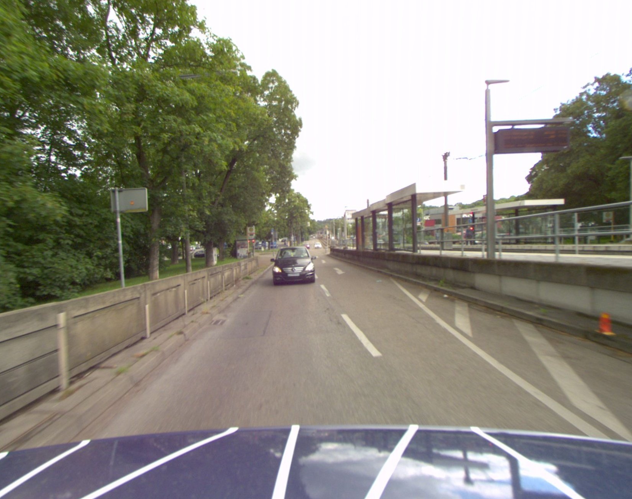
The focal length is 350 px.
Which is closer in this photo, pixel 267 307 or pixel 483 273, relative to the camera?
pixel 483 273

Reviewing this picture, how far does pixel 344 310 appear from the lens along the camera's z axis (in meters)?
9.10

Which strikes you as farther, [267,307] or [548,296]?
[267,307]

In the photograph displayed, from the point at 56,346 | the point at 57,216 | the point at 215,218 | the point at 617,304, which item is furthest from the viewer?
the point at 215,218

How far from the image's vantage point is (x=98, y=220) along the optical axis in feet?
40.6

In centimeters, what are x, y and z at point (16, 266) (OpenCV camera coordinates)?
(-740, 41, 819)

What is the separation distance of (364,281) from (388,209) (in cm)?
432

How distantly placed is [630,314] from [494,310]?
263cm

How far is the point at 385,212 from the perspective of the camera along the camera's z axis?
21.2 meters

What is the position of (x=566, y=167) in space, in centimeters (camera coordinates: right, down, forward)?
(2555, -835, 3749)

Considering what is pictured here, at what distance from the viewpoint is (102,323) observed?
14.5ft

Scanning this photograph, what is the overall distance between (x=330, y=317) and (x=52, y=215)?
590 cm

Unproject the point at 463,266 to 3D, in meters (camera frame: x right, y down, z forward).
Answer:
(3.92, 0.45, 9.64)

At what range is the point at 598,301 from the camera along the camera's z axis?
5.55 metres

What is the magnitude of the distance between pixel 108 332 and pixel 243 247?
3389 centimetres

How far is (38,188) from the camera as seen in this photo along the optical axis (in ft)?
30.9

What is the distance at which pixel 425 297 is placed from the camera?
10411 millimetres

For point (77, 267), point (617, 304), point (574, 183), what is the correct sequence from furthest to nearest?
point (574, 183)
point (77, 267)
point (617, 304)

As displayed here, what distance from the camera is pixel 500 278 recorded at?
794 centimetres

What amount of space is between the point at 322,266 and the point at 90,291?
18.3 metres

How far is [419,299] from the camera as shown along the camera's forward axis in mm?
10236

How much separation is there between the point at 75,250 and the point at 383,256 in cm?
1342

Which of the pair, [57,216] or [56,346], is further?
[57,216]
